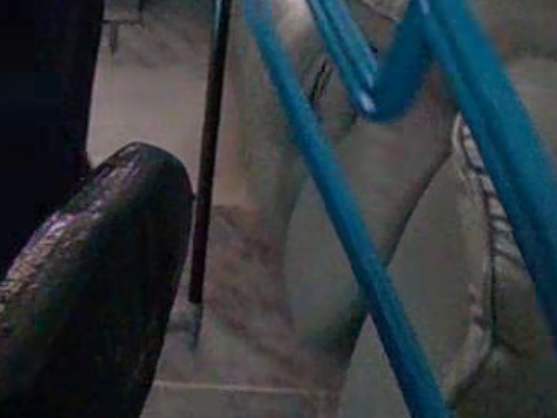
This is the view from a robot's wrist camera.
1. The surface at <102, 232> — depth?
approximately 7.5 centimetres
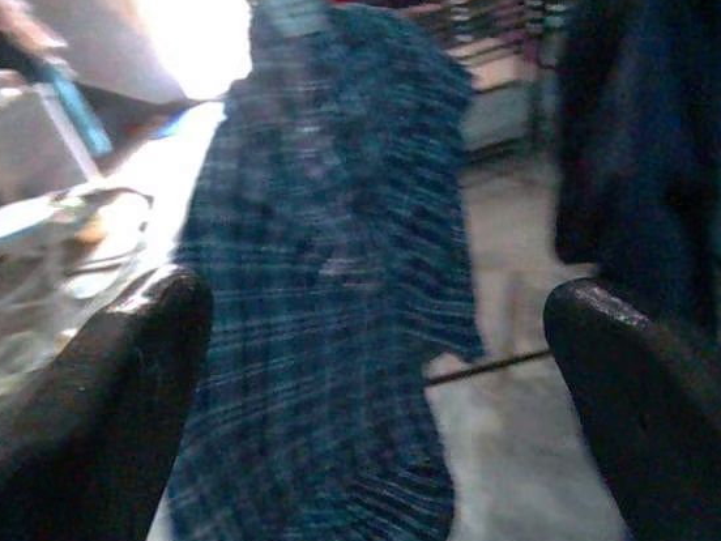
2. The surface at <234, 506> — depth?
approximately 29.9 centimetres
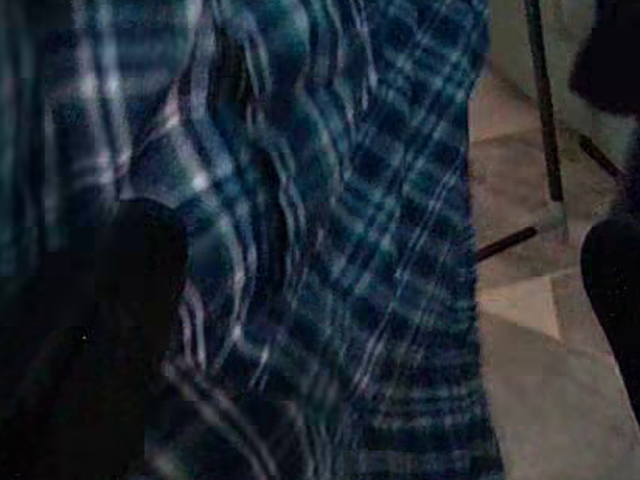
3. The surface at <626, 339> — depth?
approximately 8.8 centimetres
